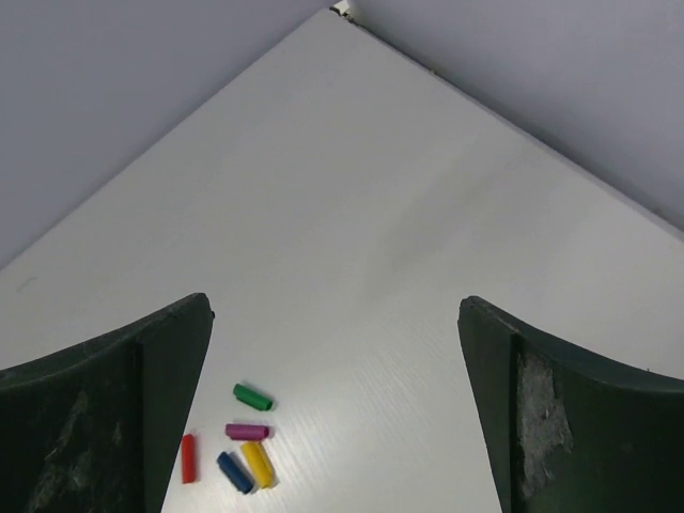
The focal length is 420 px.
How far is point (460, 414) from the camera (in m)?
0.335
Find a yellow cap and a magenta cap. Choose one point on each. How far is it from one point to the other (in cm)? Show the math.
Yellow cap: at (252, 449), depth ≈ 37.5 cm
Magenta cap: at (238, 432), depth ≈ 38.3 cm
Offset in the image plane ≈ 1.9 cm
Depth offset = 38.3 − 37.5 = 0.8 cm
Straight-line distance = √(offset in the image plane² + depth offset²) = √(1.9² + 0.8²) = 2.1 cm
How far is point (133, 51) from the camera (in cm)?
52.3
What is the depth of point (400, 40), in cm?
59.1
